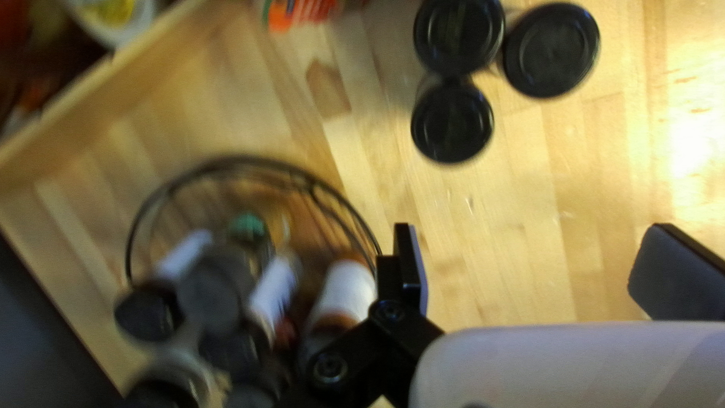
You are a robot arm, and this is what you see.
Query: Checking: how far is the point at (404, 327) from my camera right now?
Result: About 10.1 centimeters.
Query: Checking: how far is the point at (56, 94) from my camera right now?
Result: About 27.1 centimeters.
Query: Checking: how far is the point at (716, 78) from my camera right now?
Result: About 27.6 centimeters.
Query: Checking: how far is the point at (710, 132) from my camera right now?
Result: About 29.0 centimeters.
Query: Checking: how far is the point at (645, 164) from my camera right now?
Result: About 30.6 centimeters.
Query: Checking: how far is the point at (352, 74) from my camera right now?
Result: About 31.1 centimeters.
